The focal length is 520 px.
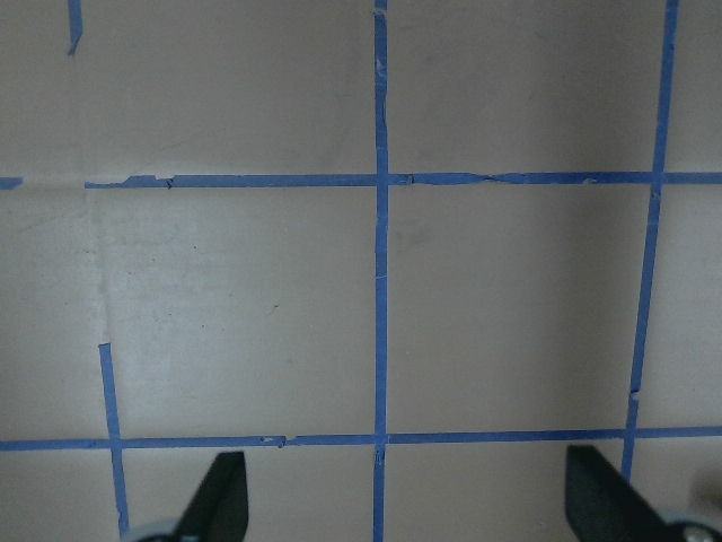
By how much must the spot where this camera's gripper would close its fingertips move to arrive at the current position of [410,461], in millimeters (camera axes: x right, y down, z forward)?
(30, 125, 339)

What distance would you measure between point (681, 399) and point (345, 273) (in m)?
0.34

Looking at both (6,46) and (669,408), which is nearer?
(6,46)

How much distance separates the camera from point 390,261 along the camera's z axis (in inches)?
18.13

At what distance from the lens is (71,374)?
1.543 ft

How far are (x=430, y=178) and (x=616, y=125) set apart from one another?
0.540 ft

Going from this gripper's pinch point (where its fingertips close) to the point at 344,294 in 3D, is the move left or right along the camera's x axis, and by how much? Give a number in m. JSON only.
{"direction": "left", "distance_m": 0.032}

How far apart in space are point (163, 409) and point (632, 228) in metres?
0.45

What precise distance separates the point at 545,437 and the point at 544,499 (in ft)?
0.22

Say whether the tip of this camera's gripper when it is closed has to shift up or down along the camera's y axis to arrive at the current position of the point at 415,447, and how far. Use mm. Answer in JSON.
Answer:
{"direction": "down", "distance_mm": 111}

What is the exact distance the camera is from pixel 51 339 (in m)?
0.46

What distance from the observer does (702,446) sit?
50.6 centimetres

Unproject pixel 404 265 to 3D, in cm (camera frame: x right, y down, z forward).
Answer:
(3.2, -0.1, 46.1)

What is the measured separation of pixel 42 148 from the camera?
432 mm

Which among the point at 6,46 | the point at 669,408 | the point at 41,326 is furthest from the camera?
the point at 669,408

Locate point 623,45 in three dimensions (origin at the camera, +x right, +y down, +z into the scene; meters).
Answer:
(0.212, -0.184, 0.431)

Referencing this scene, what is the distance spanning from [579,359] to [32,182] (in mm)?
506

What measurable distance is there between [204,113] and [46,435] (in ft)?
1.08

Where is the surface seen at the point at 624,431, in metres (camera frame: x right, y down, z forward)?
(0.246, 0.158, 0.500)

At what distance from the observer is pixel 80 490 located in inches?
19.41

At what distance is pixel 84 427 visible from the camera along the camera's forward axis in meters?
0.48

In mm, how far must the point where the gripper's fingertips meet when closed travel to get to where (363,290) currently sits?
308

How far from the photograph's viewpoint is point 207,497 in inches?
4.70

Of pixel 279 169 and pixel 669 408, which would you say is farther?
pixel 669 408

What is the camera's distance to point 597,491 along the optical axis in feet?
0.41

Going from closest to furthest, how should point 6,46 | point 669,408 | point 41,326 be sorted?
point 6,46 < point 41,326 < point 669,408

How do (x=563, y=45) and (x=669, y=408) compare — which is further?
(x=669, y=408)
